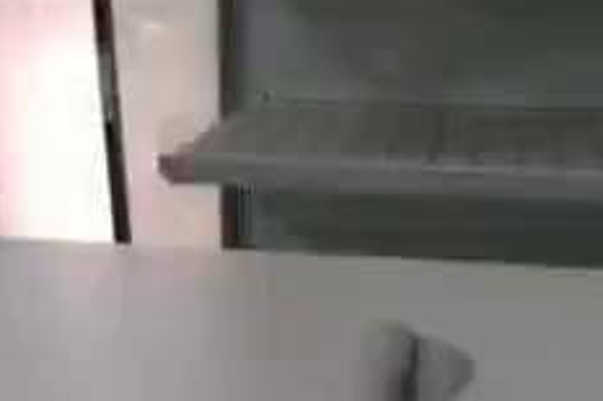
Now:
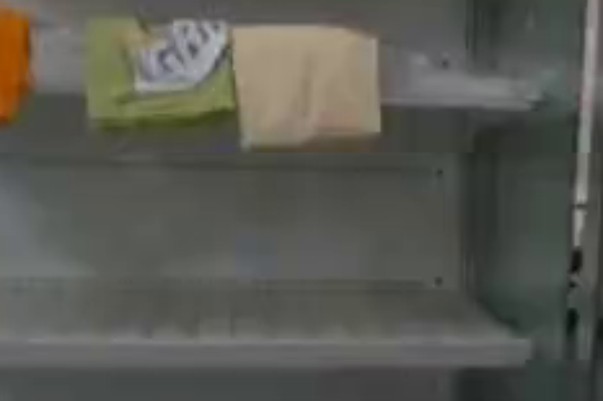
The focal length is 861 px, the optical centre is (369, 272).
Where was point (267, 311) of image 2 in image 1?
[557, 141]
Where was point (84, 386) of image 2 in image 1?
[362, 211]
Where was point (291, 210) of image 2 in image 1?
[585, 29]
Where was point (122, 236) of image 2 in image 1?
[403, 57]
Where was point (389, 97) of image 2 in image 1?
out of view
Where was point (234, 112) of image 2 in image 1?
out of view
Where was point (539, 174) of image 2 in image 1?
out of view
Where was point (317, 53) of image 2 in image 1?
out of view
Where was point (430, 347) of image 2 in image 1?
out of view
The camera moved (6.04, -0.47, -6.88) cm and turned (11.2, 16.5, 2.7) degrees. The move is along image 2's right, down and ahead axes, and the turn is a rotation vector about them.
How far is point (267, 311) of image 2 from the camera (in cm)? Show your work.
Match in image 1: (557, 141)
Lens distortion: small
Corrected for the turn = (557, 141) rotated by (-11.2, -16.5, -2.7) degrees = (302, 310)
Shift in x = 302 − 267 = 35 px
Pixels from centre = 302 − 369 = -67 px
Depth = (focal length × move right − pixels from centre × move ahead) ÷ shift = (861 × 6.04 − (-67) × (-6.88)) ÷ 35 = (5200.44 − 460.96) ÷ 35 = 4739.48 ÷ 35 = 135.4 cm
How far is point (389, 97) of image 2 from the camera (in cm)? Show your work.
Match in image 1: out of view, so can't triangulate
Depth ≈ 116.2 cm
